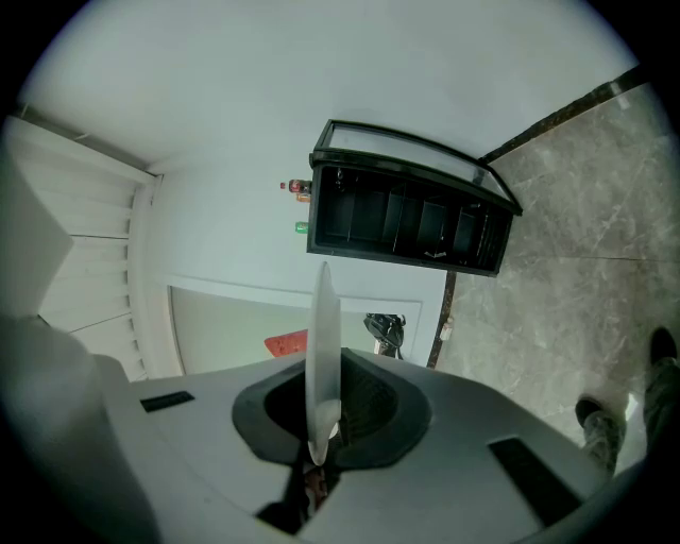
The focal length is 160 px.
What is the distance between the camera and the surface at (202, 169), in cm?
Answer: 87.4 cm, roughly.
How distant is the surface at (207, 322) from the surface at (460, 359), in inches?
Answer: roughly 77.4 in
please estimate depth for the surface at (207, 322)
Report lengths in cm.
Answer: About 108.3 cm.
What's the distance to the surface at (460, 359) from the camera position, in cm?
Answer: Roughly 88.9 cm.
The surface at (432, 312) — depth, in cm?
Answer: It's about 108.1 cm away.
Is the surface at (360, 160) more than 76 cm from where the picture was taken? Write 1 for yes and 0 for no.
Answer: 0
